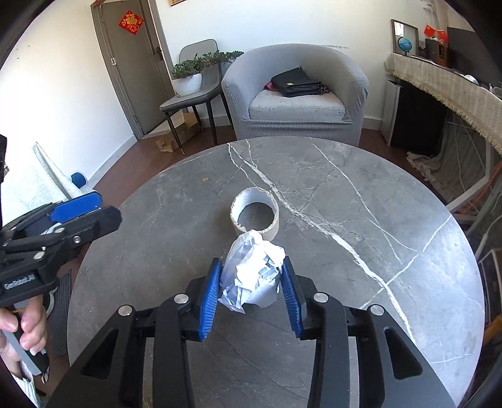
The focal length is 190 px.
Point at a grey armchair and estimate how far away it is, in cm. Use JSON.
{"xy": [295, 104], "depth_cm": 78.5}
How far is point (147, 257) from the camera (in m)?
0.17
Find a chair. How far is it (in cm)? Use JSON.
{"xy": [188, 100], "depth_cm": 100.6}
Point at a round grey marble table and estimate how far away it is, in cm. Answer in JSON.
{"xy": [345, 195], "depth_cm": 18.5}
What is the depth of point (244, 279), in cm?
9.1
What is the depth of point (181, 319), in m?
0.07
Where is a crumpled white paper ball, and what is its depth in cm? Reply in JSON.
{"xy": [251, 276], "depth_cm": 9.2}
